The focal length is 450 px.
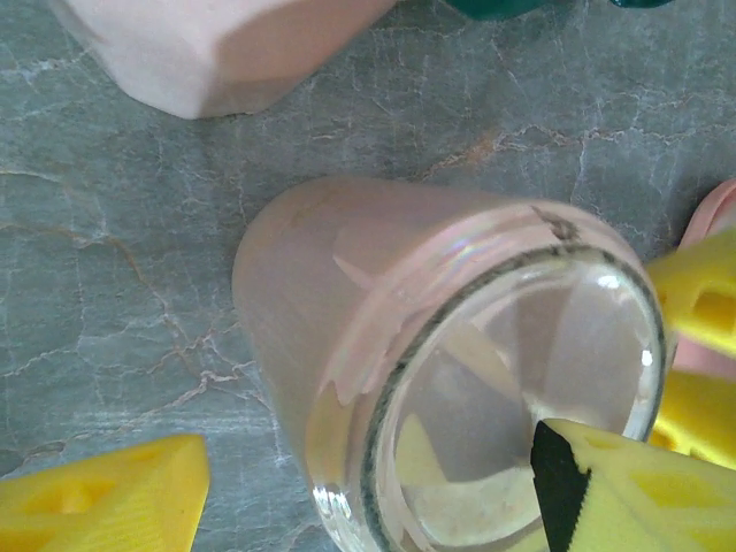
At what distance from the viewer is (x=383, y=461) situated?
3.08 inches

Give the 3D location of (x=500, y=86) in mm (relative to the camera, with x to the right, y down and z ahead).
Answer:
(61, -84, 198)

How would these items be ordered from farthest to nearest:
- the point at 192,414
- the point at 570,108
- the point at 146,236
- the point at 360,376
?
1. the point at 570,108
2. the point at 192,414
3. the point at 146,236
4. the point at 360,376

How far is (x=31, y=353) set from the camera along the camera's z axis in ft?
0.506

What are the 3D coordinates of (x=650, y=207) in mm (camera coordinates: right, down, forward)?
(162, -39, 252)

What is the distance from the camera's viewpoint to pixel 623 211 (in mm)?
245

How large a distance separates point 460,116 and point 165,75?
0.132 metres

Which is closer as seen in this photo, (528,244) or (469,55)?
(528,244)

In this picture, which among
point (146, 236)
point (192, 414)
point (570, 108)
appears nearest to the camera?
point (146, 236)

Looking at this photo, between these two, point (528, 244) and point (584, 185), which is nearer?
point (528, 244)

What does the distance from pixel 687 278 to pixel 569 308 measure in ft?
0.191

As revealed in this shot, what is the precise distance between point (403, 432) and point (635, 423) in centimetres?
6.0

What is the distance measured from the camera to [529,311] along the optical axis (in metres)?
0.081

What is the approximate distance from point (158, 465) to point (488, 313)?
6.2 cm

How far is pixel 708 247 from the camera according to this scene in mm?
121

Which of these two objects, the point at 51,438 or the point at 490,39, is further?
the point at 490,39

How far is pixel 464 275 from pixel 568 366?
3.5cm

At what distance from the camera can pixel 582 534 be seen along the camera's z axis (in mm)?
71

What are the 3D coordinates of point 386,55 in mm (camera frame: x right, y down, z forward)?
(10, -86, 175)

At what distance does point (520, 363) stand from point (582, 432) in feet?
0.051

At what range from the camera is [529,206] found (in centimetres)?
8.0

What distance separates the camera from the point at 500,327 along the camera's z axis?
0.080m

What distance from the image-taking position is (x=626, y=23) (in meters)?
0.215
